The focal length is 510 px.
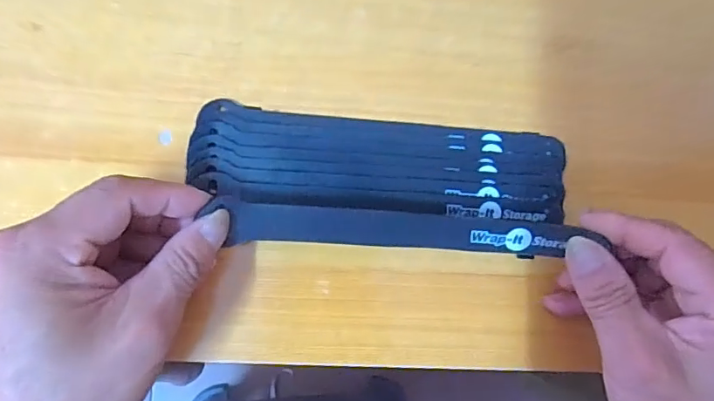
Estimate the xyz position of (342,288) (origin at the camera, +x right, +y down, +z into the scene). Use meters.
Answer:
(-0.008, 0.047, 0.271)

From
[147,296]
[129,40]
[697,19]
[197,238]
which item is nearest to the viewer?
[147,296]

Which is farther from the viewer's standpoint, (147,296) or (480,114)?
(480,114)

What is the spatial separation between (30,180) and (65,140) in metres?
0.026

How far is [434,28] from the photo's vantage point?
286 mm

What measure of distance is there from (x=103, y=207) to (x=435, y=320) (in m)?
0.174

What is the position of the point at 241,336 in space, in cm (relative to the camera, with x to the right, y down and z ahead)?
(-5.9, 7.0, 26.0)

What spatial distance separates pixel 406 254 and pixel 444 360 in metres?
0.060

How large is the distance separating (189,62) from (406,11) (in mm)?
122

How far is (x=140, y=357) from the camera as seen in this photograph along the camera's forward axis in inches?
7.68

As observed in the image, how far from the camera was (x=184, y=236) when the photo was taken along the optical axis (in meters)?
0.222

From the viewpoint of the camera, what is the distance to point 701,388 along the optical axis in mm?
207

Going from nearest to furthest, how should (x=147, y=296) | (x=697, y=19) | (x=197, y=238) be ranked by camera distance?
1. (x=147, y=296)
2. (x=197, y=238)
3. (x=697, y=19)

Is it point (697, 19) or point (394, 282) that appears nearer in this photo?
point (394, 282)

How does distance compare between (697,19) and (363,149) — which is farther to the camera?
(697,19)

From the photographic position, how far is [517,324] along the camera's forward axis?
279 mm

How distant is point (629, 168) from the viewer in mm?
530

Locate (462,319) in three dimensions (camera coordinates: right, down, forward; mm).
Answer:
(58, 65, 278)

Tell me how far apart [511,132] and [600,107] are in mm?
308

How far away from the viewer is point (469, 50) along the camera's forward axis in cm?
28.7

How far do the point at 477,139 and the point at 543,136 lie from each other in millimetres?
39

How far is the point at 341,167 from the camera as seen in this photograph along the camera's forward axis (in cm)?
27.1

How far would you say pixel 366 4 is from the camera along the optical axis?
0.283 meters
